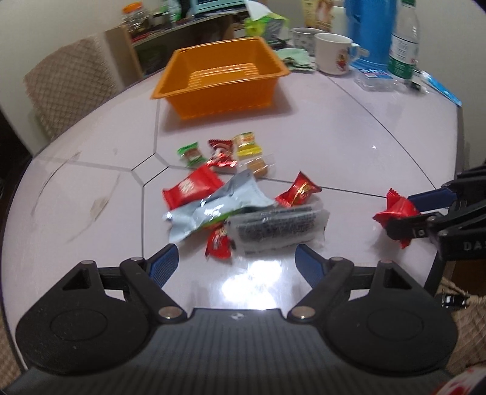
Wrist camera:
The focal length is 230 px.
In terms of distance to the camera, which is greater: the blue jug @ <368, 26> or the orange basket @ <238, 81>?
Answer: The blue jug.
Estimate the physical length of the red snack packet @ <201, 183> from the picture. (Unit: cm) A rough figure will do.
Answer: About 6 cm.
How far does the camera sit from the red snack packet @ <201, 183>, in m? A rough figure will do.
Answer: About 0.24 m.
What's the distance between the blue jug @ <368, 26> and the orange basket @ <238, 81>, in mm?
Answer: About 375 mm.
